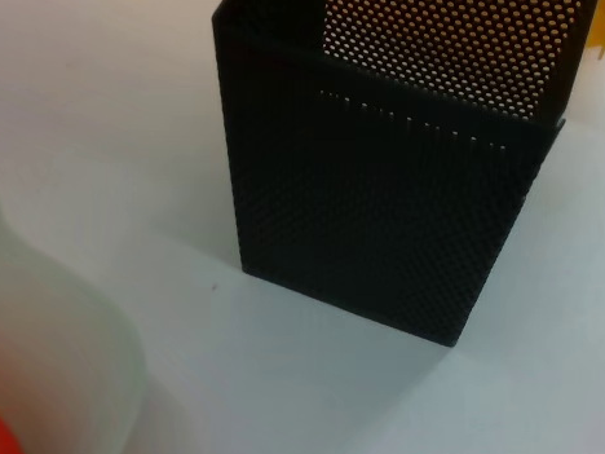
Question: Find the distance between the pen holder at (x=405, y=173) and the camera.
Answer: Approximately 175 millimetres.

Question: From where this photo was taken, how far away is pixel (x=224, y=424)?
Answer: 229 millimetres, roughly.

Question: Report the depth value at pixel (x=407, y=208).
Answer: Maybe 186 millimetres.

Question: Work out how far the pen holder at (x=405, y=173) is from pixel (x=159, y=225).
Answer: Around 113 millimetres, point to point.

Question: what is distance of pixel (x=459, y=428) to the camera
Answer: 228 millimetres from the camera.

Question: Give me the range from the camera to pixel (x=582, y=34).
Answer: 169 millimetres or so.

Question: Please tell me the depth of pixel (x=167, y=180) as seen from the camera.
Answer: Maybe 272 millimetres.

